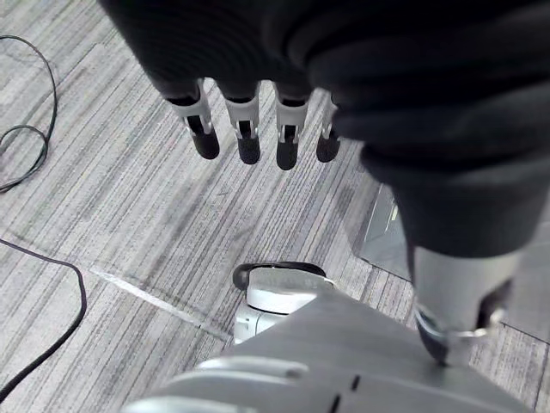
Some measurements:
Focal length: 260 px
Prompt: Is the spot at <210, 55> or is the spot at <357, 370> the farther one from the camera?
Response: spot at <357, 370>

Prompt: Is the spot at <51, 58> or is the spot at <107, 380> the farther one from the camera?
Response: spot at <51, 58>

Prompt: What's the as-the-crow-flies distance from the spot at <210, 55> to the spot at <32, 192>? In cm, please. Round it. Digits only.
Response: 71

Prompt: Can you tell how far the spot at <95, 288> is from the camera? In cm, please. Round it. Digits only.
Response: 51

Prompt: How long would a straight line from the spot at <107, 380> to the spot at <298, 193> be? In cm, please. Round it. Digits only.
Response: 51

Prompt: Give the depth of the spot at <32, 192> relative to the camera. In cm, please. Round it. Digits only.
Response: 55

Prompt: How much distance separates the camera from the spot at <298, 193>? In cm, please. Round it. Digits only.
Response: 59

